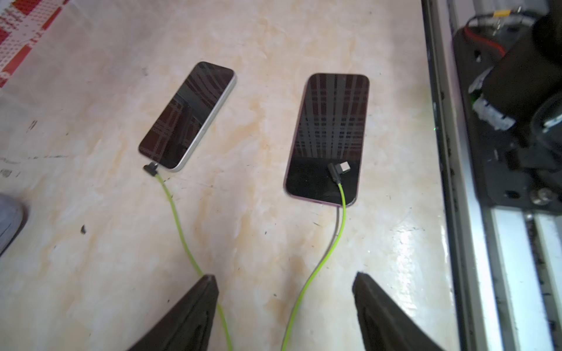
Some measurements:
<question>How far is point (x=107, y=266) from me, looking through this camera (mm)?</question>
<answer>Approximately 209 millimetres.</answer>
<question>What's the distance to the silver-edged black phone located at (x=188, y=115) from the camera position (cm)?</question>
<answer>Approximately 25.3 centimetres.</answer>
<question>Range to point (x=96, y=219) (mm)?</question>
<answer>Approximately 231 millimetres.</answer>
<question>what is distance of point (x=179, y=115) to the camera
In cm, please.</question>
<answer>Approximately 25.6 centimetres.</answer>
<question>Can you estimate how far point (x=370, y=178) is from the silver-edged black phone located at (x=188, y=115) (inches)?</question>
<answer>Approximately 9.0 inches.</answer>
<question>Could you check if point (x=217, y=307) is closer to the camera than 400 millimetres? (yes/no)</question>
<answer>Yes.</answer>
